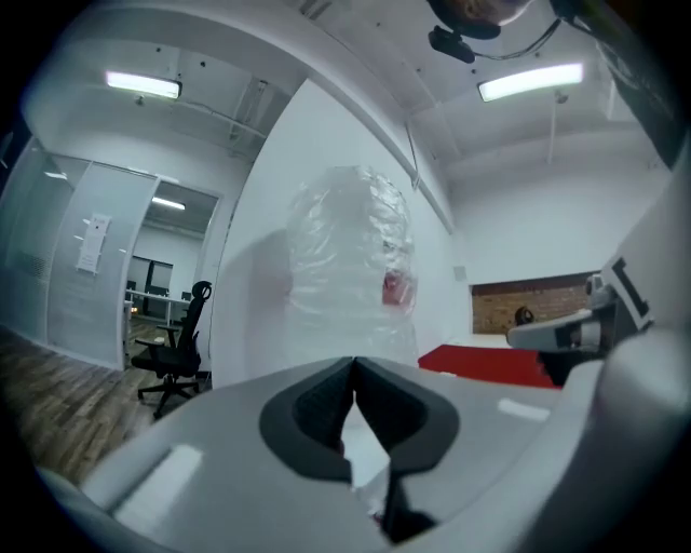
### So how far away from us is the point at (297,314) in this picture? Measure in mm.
243 millimeters

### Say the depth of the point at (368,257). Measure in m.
0.234 meters

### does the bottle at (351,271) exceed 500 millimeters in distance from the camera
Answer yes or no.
no

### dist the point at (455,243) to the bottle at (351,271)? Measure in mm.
2298 millimeters

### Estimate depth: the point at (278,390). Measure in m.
0.062 meters

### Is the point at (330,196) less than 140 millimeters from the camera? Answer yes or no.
no

